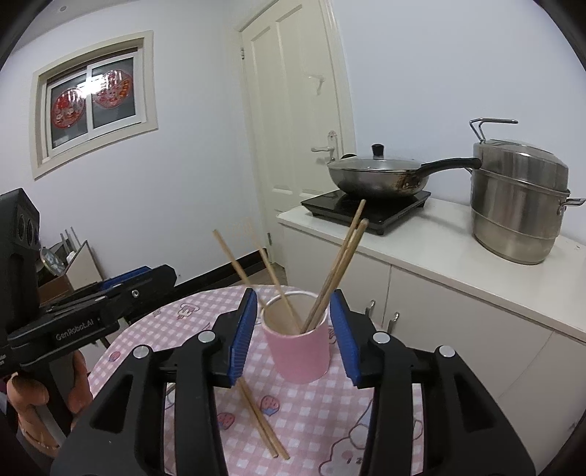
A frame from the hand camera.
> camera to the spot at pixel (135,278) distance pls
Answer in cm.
12.7 cm.
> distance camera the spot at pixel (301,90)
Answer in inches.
40.4 in.
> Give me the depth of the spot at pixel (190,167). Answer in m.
1.429 m.
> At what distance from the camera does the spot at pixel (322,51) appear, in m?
0.804 m.
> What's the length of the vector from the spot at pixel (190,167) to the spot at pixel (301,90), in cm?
90.9 cm.
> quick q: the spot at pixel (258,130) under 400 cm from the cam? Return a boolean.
True
